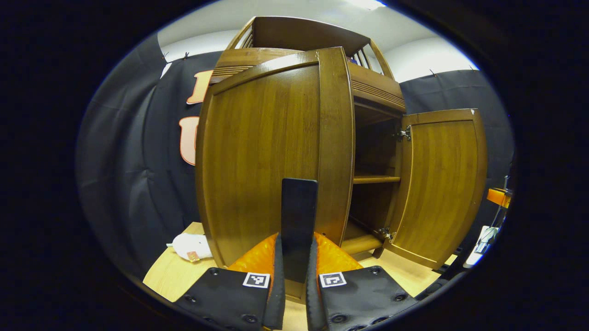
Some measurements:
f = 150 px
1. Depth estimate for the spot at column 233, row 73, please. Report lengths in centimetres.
24.6 cm
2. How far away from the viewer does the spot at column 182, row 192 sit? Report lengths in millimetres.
728 mm
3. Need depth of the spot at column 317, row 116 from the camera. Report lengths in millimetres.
142 mm
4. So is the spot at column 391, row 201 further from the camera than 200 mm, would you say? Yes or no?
yes
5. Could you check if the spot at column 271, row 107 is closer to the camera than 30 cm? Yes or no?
yes
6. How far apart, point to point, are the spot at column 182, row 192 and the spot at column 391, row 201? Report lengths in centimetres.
108.6 cm
